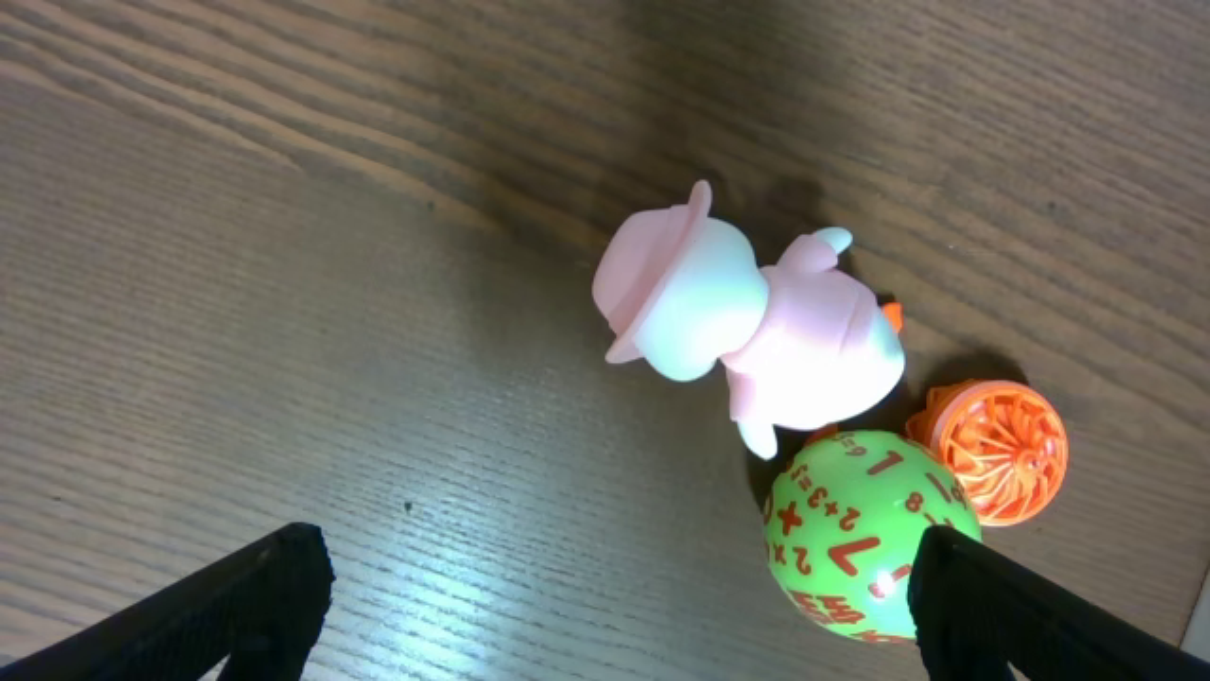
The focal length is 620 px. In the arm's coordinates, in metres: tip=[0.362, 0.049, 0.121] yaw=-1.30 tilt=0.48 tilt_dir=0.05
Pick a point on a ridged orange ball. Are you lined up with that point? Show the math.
Ridged orange ball: at (993, 449)
Where the gripper would land: (565, 437)
Offset right in the picture ≈ 0.148 m
Offset up in the picture ≈ -0.001 m
Picture right, in the arm's axes = (cos(yaw), sin(yaw)) = (cos(-1.30), sin(-1.30)) = (0.267, -0.964)
Picture up, in the arm's axes = (-sin(yaw), cos(yaw)) = (0.964, 0.267)
Move = offset right * picture right + offset up * picture up = 0.148 * (0.267, -0.964) + (-0.001) * (0.964, 0.267) = (0.039, -0.143) m
New position = tip + move = (0.362, 0.049) + (0.039, -0.143) = (0.401, -0.094) m
Length of the move = sqrt(0.039^2 + (-0.143)^2) = 0.148 m
Lined up (within 0.02 m)? 0.148 >= 0.02, so no
